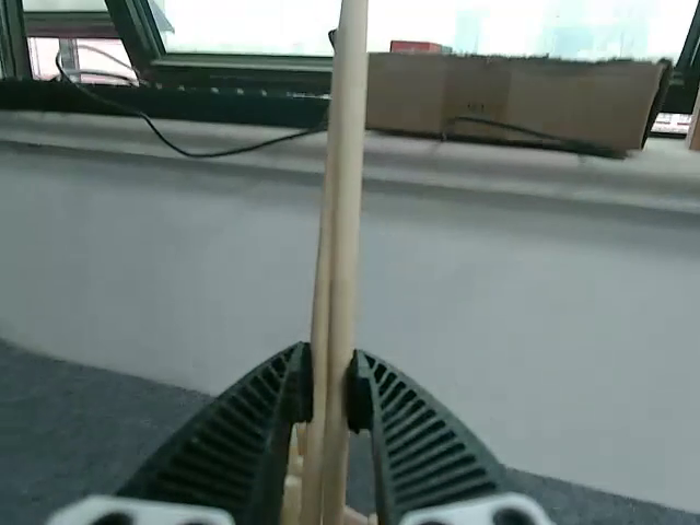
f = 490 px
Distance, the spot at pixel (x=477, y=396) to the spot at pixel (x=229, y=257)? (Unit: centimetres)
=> 23.6 cm
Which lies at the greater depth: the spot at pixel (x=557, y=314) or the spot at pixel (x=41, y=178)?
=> the spot at pixel (x=41, y=178)
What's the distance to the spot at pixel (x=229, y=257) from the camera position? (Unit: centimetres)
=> 42.4 cm
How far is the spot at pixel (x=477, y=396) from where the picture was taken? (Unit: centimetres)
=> 39.3 cm
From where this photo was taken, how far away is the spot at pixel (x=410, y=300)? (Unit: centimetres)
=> 38.2 cm
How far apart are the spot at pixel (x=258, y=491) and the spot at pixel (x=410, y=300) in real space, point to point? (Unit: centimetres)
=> 30.7 cm
